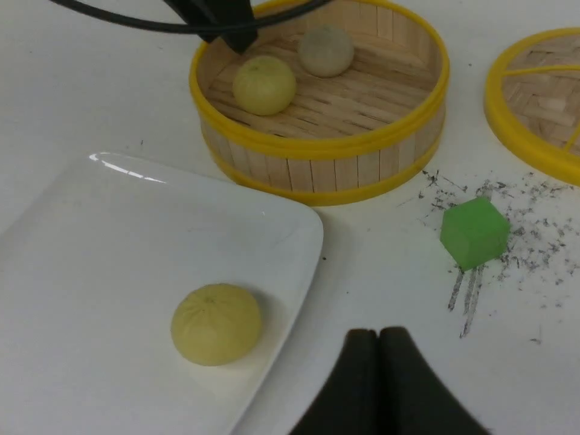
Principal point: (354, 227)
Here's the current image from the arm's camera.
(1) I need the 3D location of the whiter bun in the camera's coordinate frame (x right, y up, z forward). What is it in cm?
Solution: (-2.5, 16.1, 50.0)
